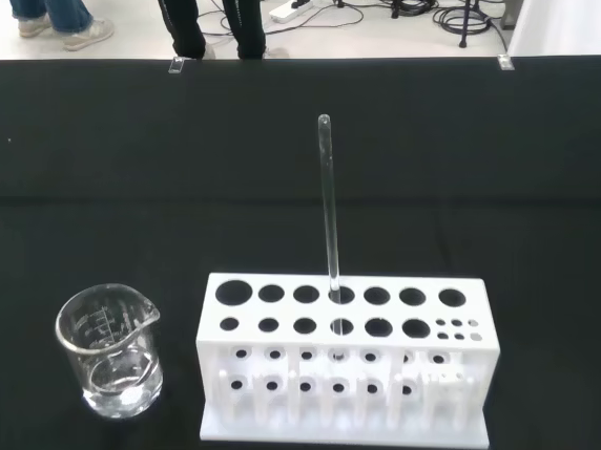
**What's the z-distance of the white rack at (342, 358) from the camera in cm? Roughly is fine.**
50 centimeters.

